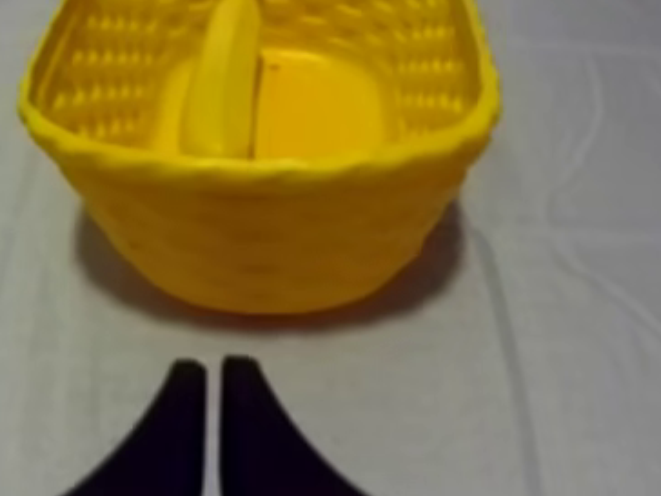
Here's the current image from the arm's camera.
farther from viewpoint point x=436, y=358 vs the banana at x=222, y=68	banana at x=222, y=68
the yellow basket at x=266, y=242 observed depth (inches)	9.8
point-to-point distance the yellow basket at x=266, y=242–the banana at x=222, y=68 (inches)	5.9
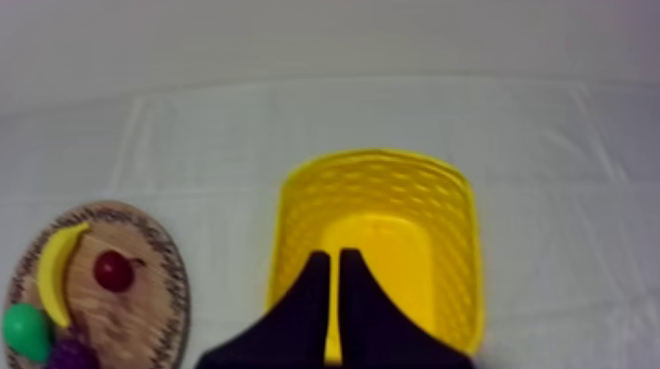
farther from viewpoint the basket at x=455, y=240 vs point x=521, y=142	point x=521, y=142
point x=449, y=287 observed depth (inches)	16.0
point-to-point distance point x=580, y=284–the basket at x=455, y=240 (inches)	6.9
